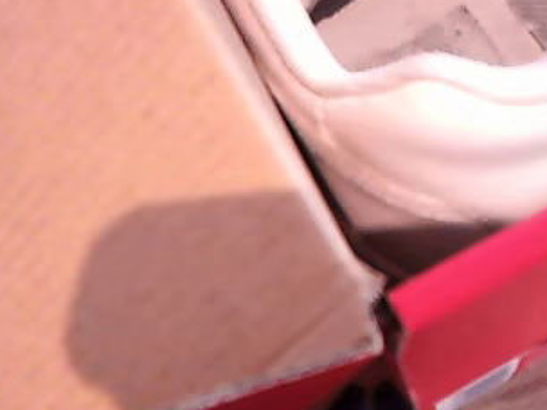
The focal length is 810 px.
Operator: Distance from camera: which is greater, the point at (224, 286) or the point at (367, 222)?
Robot: point at (367, 222)
Operator: Let me know the depth of the point at (26, 225). Give it in cm. Digits only.
Robot: 13.2
Operator: is the point at (288, 13) more distant from the lens than the point at (251, 202)
(yes/no)
Robot: yes
Operator: Need depth of the point at (414, 103) from the camera. Give it in cm. Digits only.
Robot: 12.3
Operator: At what distance from the camera does the point at (411, 195) appear? Give it in cm. Digits only.
Robot: 13.2
Operator: How far do you reckon the point at (26, 225) is from the point at (288, 13)? Give it in cm. Digits only.
Robot: 5.5
